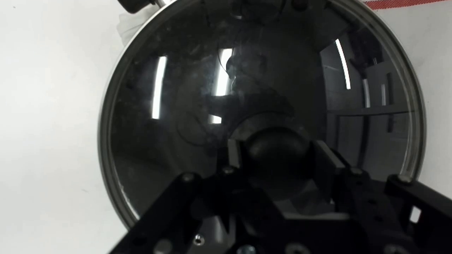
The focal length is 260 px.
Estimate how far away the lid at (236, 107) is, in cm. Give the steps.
Physical size ≈ 25.0 cm
Edges: (100, 117), (420, 94)
Size in pixels = √((420 − 100)² + (117 − 94)²) = 321 px
Distance = focal length × physical size / size in pixels = 260 × 25.0 / 321 = 20.2 cm
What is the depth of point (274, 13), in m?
0.196
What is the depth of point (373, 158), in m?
0.214
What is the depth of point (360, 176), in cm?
12.2
